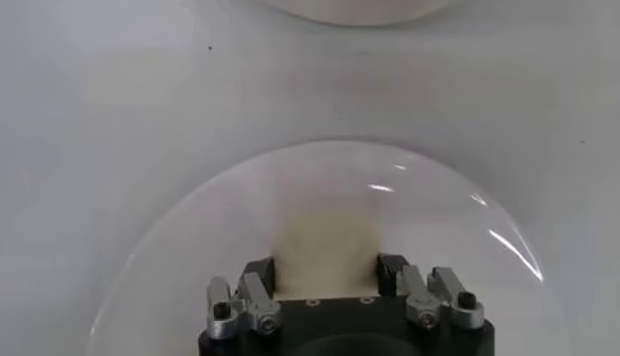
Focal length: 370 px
Q1. What's the depth of the plate located at (170, 259) in this frame?
A) 14.8 cm
B) 22.8 cm
C) 35.0 cm
A1. B)

Q2. please estimate depth for the point at (237, 188)
A) 14.0 cm
B) 23.4 cm
C) 8.4 cm
D) 5.0 cm
A2. B)

Q3. Tell me how far into the scene the point at (33, 42) sits, measured from the camera.
A) 14.1 cm
B) 23.4 cm
C) 39.0 cm
A3. B)

Q4. Let me know the depth of the point at (393, 206).
A) 25.3 cm
B) 14.0 cm
A4. A)

Q5. How distant is the plate located at (170, 259) from the point at (237, 188)?
A) 1.4 cm
B) 2.9 cm
C) 6.0 cm
D) 12.1 cm
A5. C)

Q6. The point at (364, 76): less than 10 cm from camera?
A) Yes
B) No
A6. B)

Q7. Depth reading at the point at (547, 90)?
A) 15.7 cm
B) 29.1 cm
A7. B)

